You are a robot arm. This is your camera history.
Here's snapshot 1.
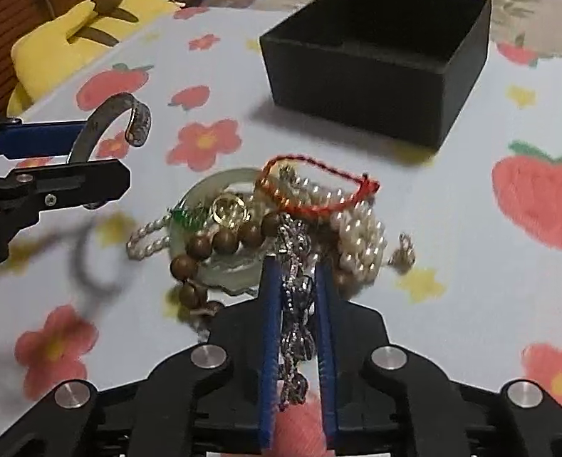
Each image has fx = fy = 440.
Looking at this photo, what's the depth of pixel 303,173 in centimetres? 26.3
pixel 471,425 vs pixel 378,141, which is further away pixel 378,141
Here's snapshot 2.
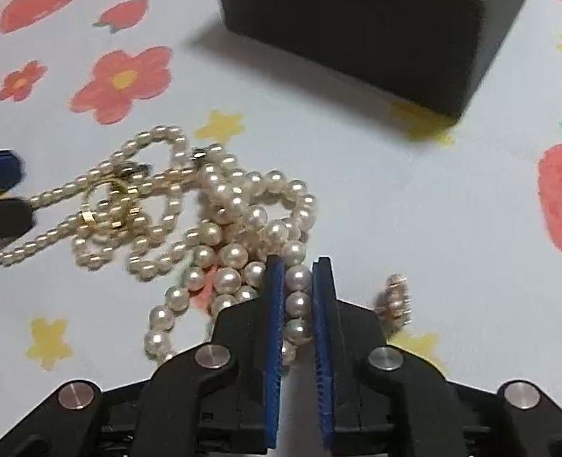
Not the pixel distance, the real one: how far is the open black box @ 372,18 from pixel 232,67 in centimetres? 7.3
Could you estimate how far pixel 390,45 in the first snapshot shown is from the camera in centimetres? 34.2
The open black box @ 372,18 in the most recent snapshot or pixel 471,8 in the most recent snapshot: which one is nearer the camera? pixel 471,8 in the most recent snapshot
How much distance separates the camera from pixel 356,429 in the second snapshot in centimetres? 7.2
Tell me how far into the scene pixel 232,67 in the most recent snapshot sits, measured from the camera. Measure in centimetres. 19.2
